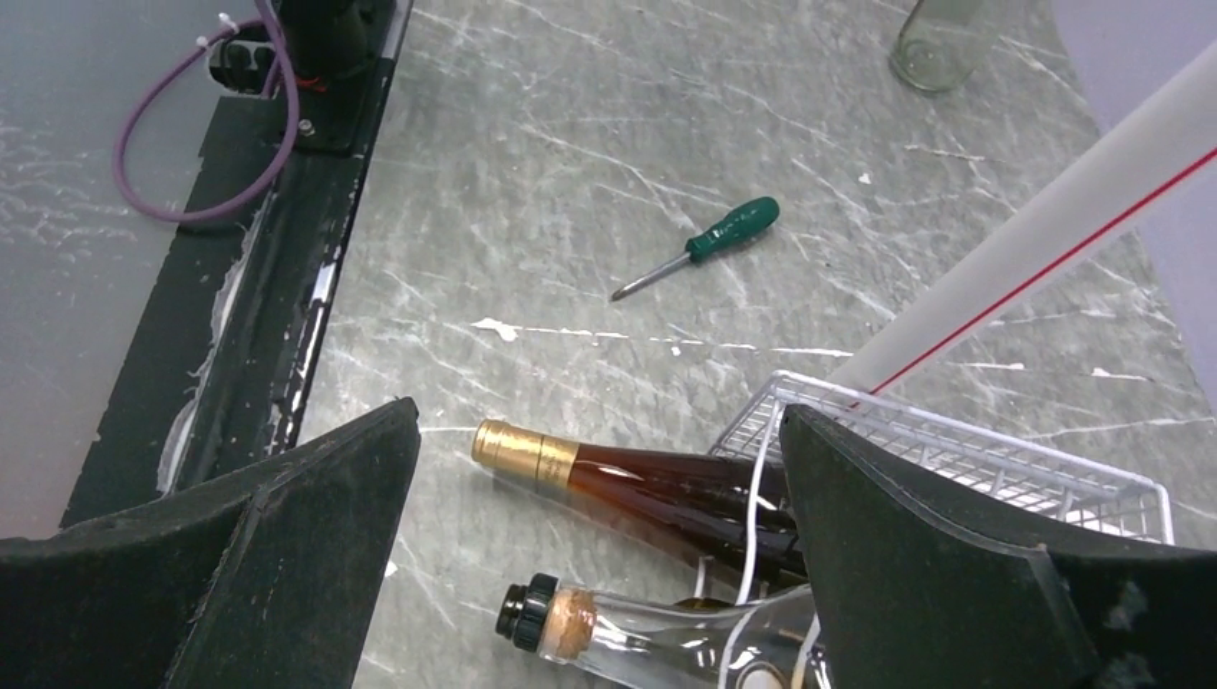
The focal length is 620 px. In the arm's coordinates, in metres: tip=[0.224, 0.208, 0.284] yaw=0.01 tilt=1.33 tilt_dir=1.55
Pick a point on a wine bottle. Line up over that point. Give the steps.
Wine bottle: pixel (656, 646)
Spot straight below the gripper: (556, 560)
Gap right in the picture ≈ 0.036 m
Gap up in the picture ≈ -0.049 m
Picture right, in the arm's axes = (cos(yaw), sin(yaw)) = (cos(0.01), sin(0.01)) = (1.000, 0.010)
Picture up, in the arm's axes = (-sin(yaw), cos(yaw)) = (-0.010, 1.000)
Move = gap right * picture right + gap up * picture up = 0.036 * (1.000, 0.010) + (-0.049) * (-0.010, 1.000) = (0.036, -0.049) m
Target = tip + move = (0.224, 0.208) + (0.036, -0.049) = (0.260, 0.159) m
Distance to move = sqrt(0.036^2 + (-0.049)^2) = 0.061 m
Already lined up (within 0.02 m)? 0.061 >= 0.02, so no
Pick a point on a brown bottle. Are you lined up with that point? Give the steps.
Brown bottle: pixel (678, 494)
Spot straight below the gripper: (556, 560)
Gap right in the picture ≈ 0.067 m
Gap up in the picture ≈ 0.030 m
Picture right, in the arm's axes = (cos(yaw), sin(yaw)) = (cos(0.01), sin(0.01)) = (1.000, 0.010)
Picture up, in the arm's axes = (-sin(yaw), cos(yaw)) = (-0.010, 1.000)
Move = gap right * picture right + gap up * picture up = 0.067 * (1.000, 0.010) + 0.030 * (-0.010, 1.000) = (0.067, 0.031) m
Target = tip + move = (0.224, 0.208) + (0.067, 0.031) = (0.291, 0.239) m
Distance to move = sqrt(0.067^2 + 0.031^2) = 0.074 m
Lined up (within 0.02 m)? 0.074 >= 0.02, so no
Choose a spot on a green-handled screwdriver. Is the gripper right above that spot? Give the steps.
Green-handled screwdriver: pixel (754, 216)
Spot straight below the gripper: (556, 560)
Gap right in the picture ≈ 0.145 m
Gap up in the picture ≈ 0.264 m
Picture right, in the arm's axes = (cos(yaw), sin(yaw)) = (cos(0.01), sin(0.01)) = (1.000, 0.010)
Picture up, in the arm's axes = (-sin(yaw), cos(yaw)) = (-0.010, 1.000)
Move = gap right * picture right + gap up * picture up = 0.145 * (1.000, 0.010) + 0.264 * (-0.010, 1.000) = (0.142, 0.265) m
Target = tip + move = (0.224, 0.208) + (0.142, 0.265) = (0.366, 0.473) m
Distance to move = sqrt(0.142^2 + 0.265^2) = 0.301 m
Lined up (within 0.02 m)? 0.301 >= 0.02, so no
